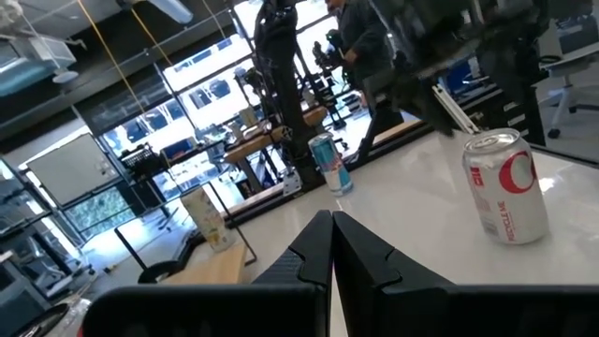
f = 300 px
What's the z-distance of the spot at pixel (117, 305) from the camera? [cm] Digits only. 3.6
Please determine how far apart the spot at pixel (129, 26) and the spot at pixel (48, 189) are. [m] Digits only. 2.171
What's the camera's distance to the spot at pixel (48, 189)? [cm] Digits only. 347.9
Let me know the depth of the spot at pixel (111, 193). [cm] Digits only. 360.0
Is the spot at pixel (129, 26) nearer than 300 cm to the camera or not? no
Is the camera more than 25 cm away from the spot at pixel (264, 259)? yes
